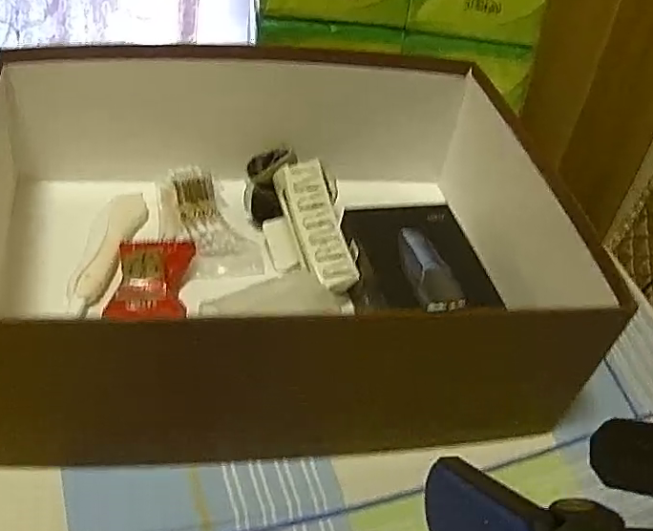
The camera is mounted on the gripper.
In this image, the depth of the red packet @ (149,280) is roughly 42.5 cm.
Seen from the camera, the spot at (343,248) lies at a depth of 45.8 cm.
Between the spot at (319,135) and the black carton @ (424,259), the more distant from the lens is the spot at (319,135).
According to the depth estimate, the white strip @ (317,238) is 45.5 cm from the camera.
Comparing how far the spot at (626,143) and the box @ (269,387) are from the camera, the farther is the spot at (626,143).
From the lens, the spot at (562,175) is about 101.0 cm away.
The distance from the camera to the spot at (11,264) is 43.9 cm.
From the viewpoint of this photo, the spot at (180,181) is 48.7 cm away.
